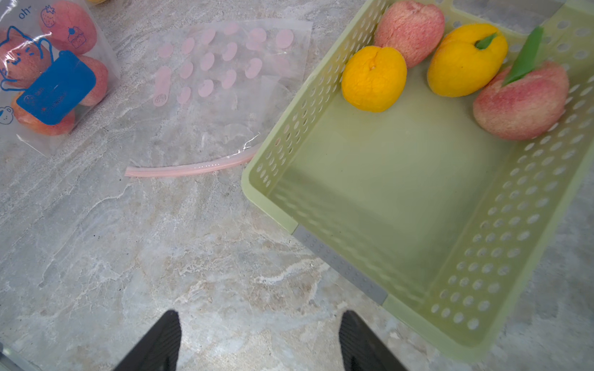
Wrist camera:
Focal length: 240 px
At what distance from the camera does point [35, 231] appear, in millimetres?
approximately 288 mm
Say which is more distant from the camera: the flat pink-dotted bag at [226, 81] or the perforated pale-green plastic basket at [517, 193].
the flat pink-dotted bag
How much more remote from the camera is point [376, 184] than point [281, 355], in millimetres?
approximately 44 mm
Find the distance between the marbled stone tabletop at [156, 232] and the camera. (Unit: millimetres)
approximately 287 mm
